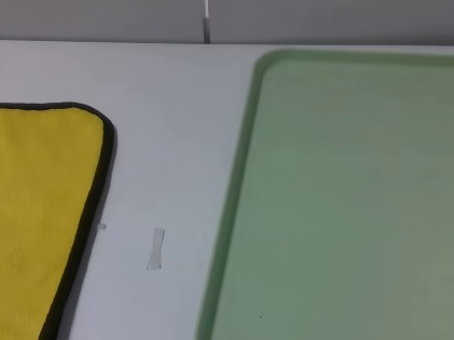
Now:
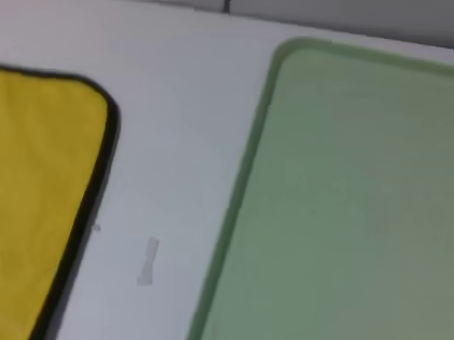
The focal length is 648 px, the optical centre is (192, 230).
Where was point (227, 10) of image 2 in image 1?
[208, 41]
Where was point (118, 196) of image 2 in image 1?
[120, 198]
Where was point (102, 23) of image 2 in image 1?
[93, 63]
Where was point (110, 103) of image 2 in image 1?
[106, 122]
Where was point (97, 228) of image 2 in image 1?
[103, 226]
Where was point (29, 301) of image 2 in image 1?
[41, 295]
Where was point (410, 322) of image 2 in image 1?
[424, 271]
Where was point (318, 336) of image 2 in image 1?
[334, 294]
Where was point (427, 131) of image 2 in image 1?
[411, 110]
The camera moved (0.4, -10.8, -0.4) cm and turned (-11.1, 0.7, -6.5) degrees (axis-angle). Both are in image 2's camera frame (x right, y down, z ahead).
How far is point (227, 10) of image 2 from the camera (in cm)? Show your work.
Match in image 1: (208, 41)
Lens distortion: small
Corrected for the turn = (208, 41) rotated by (11.1, -0.7, 6.5) degrees = (232, -102)
Shift in y = -102 - 10 = -112 px
Pixels from centre = -102 - 230 = -332 px
Depth = (focal length * move down - pixels from centre * move ahead) / shift = (648 * (-10.8) - (-332) * (-0.4)) / (-112) = (-6998.4 - 132.8) / (-112) = -7131.2 / (-112) = 63.7 cm
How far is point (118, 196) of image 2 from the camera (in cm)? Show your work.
Match in image 1: (120, 198)
Lens distortion: small
Corrected for the turn = (120, 198) rotated by (11.1, -0.7, 6.5) degrees = (121, 61)
Shift in y = 61 - 196 = -135 px
Pixels from centre = 61 - 230 = -169 px
Depth = (focal length * move down - pixels from centre * move ahead) / shift = (648 * (-10.8) - (-169) * (-0.4)) / (-135) = (-6998.4 - 67.6) / (-135) = -7066 / (-135) = 52.3 cm
